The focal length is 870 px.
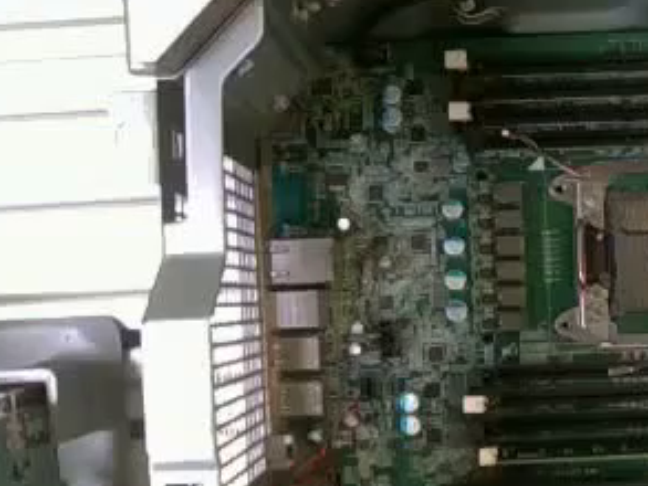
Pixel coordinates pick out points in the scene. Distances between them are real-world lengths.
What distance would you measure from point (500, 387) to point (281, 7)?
16.9cm

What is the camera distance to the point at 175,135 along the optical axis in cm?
23.3

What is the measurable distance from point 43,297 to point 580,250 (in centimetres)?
23.3

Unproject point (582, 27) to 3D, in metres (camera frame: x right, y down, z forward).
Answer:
(0.104, -0.087, 0.347)

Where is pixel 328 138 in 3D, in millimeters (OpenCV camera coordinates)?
(3, -42, 365)

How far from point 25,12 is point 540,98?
0.747ft

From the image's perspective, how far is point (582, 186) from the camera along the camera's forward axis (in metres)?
0.342

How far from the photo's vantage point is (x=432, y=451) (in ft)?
1.144

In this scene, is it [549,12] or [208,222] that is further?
[549,12]

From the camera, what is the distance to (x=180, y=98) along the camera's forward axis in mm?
234

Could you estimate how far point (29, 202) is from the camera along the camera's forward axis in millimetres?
407

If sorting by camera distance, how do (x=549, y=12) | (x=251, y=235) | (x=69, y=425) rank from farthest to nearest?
(x=69, y=425) > (x=549, y=12) > (x=251, y=235)

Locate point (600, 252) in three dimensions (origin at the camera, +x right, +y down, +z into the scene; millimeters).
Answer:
(111, 4, 340)

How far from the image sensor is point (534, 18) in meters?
0.345

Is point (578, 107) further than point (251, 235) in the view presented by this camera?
Yes

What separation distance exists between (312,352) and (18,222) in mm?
152

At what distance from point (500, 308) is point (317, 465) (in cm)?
9.5

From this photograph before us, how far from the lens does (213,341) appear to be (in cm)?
21.6

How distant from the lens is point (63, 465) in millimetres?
390

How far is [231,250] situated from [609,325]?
0.160m

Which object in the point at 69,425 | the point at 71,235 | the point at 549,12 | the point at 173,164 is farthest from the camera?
the point at 71,235

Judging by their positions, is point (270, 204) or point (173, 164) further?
point (270, 204)

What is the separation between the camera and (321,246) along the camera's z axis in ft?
1.089
